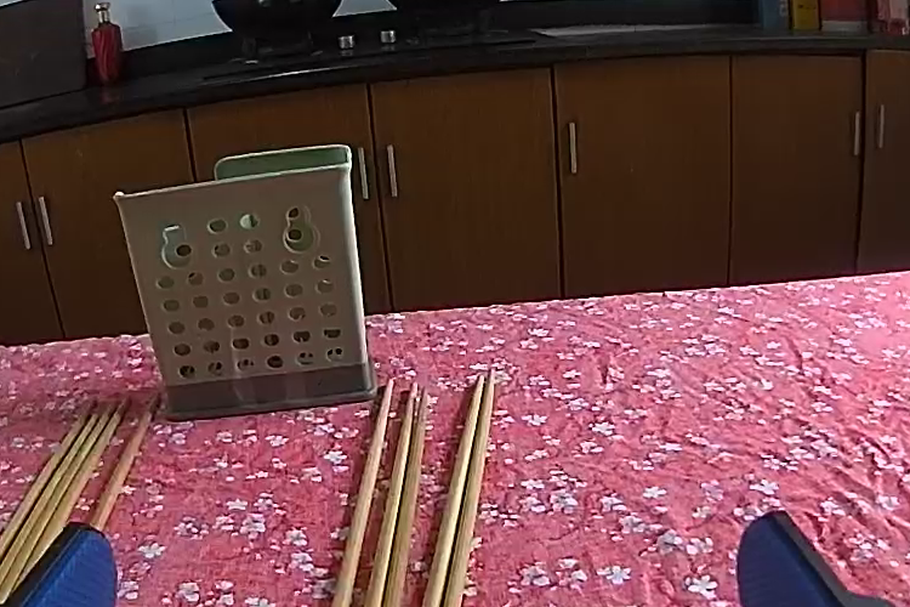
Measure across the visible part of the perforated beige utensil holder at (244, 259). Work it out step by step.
True size ≈ 12.6 cm
Opposite edges: (141, 295), (358, 270)
Size in the image = √((358 - 141)² + (295 - 270)²) = 218 px
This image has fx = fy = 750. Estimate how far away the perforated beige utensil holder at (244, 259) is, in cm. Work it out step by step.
Depth = focal length · true size / size in the image = 750 · 12.6 / 218 = 43.3 cm
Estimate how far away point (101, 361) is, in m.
0.525
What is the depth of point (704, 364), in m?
0.452
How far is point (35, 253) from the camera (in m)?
1.493
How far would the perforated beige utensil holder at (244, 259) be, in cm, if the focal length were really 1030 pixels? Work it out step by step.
Depth = focal length · true size / size in the image = 1030 · 12.6 / 218 = 59.5 cm
